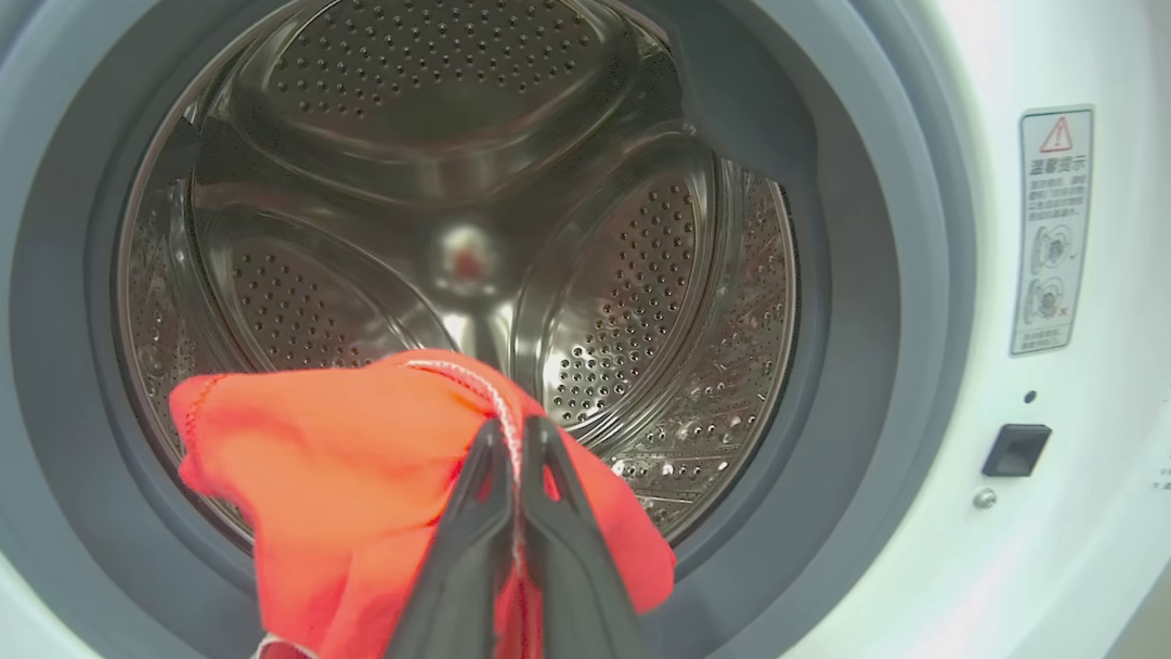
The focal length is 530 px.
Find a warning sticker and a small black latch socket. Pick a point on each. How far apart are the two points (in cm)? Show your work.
Warning sticker: at (1052, 228), depth ≈ 14.0 cm
Small black latch socket: at (1013, 452), depth ≈ 16.6 cm
Offset in the image plane ≈ 6.9 cm
Depth offset = 16.6 - 14.0 = 2.6 cm
Straight-line distance = √(offset in the image plane² + depth offset²) = √(6.9² + 2.6²) = 7.4 cm
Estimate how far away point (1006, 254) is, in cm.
14.2
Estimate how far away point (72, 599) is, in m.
0.165
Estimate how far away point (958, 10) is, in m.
0.121
